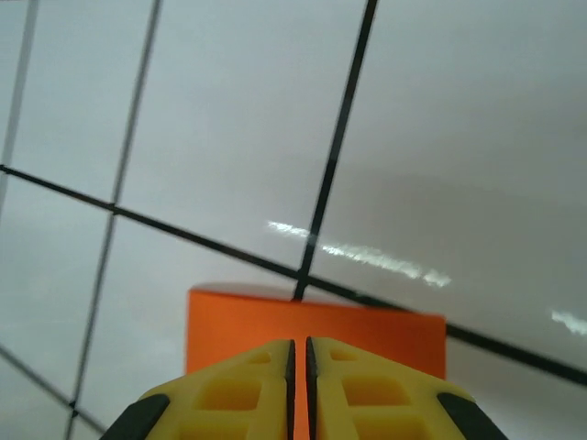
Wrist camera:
Question: Less than 5.9 centimeters between the lens and the orange paper at <230, 321>?
Answer: no

Question: Is the point at <326, 83> less than 30 centimeters away from where the picture was taken?
Answer: yes

Question: What's the length of the vector from the point at <475, 294> to the orange paper at <230, 321>? Roughly is fine.
Answer: 8 centimeters

Question: Find the depth of the point at <475, 294>. Roughly is fine.
Answer: 10 centimeters

Question: Estimate the real-world distance between the point at <326, 83> and the point at <559, 353>. Roughly is fine.
Answer: 10 centimeters

